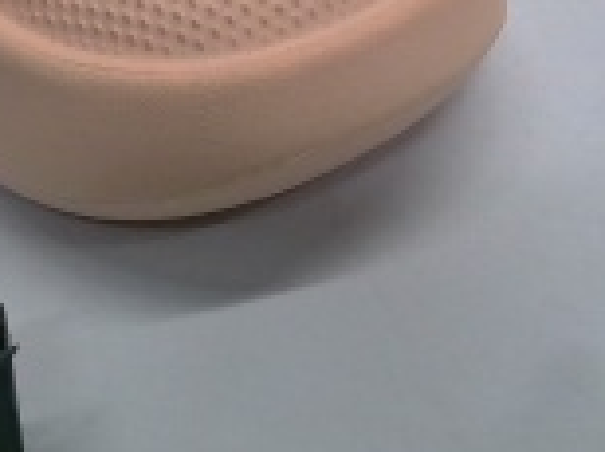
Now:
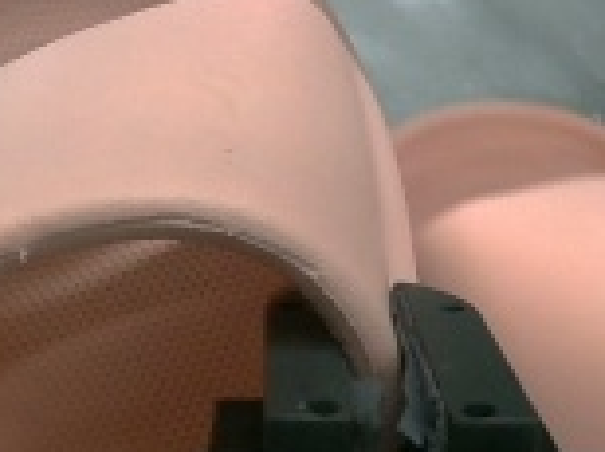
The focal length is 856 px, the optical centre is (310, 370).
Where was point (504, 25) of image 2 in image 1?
out of view
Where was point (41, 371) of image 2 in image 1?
out of view
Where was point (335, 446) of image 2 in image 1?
on the gripper
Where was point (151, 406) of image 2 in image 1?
out of view
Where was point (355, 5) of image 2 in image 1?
out of view
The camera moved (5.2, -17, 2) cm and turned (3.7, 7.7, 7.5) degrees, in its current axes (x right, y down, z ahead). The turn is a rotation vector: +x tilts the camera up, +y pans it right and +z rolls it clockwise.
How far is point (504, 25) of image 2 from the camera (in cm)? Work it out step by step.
Same point in image 1: out of view, so can't triangulate
Depth by eye ≈ 31.6 cm
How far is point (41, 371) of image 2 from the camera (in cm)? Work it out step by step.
Same point in image 1: out of view, so can't triangulate
Depth by eye ≈ 15.0 cm
